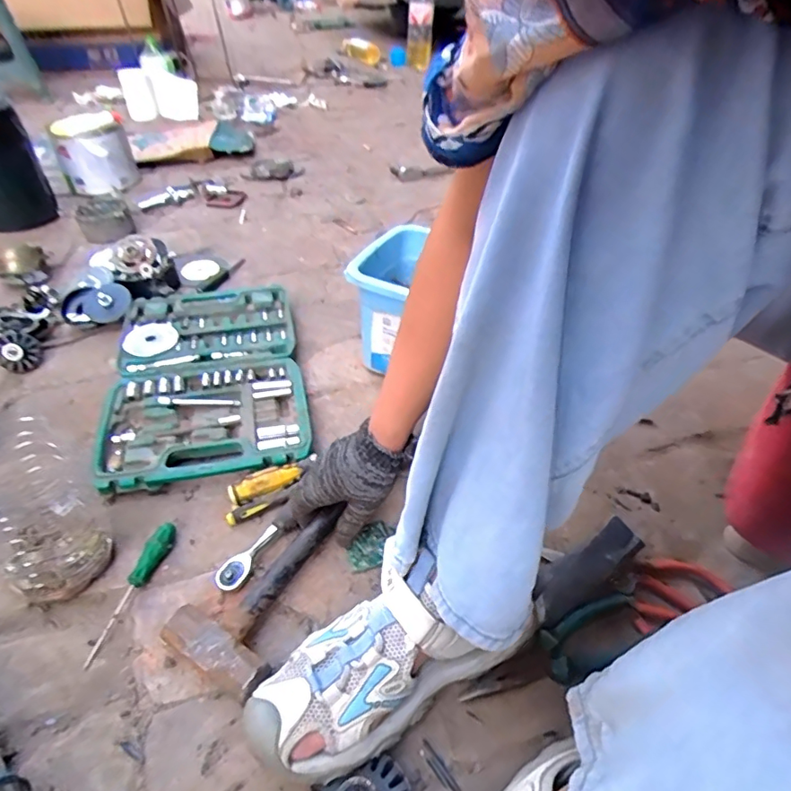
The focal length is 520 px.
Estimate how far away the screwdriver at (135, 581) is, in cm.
50.8
